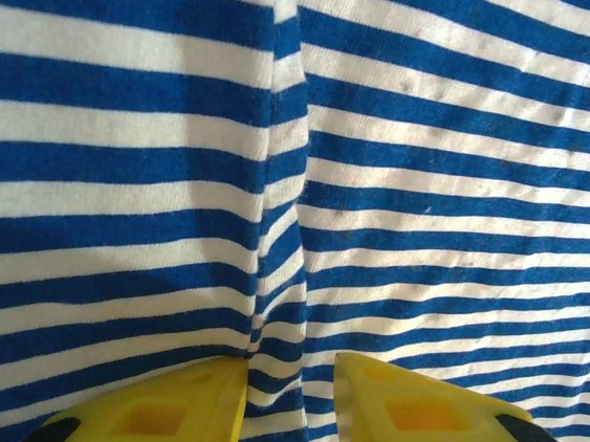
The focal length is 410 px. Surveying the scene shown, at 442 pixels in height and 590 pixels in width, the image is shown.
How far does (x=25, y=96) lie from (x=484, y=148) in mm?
83

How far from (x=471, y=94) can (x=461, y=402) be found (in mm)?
56

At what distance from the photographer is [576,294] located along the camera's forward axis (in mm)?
126

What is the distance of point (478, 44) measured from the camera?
2.99 inches

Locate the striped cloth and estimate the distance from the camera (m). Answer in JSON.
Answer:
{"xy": [424, 175], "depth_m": 0.085}

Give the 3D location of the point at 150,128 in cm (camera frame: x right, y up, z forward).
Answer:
(-2.1, 1.4, 6.0)

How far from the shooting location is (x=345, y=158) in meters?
0.076

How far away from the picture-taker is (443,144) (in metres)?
0.083

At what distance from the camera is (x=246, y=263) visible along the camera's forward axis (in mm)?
74

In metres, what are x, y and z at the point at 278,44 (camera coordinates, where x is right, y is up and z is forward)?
(-0.003, 0.027, 0.061)

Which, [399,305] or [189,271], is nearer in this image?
[189,271]

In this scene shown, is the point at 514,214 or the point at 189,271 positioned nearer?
the point at 189,271

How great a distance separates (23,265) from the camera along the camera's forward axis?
0.062 m

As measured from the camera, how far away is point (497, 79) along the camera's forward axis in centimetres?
8.1

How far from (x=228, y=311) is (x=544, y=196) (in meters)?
0.080

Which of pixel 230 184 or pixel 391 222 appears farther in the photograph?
pixel 391 222

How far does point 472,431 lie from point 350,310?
0.038 metres

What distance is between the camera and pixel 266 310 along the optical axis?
8.2cm
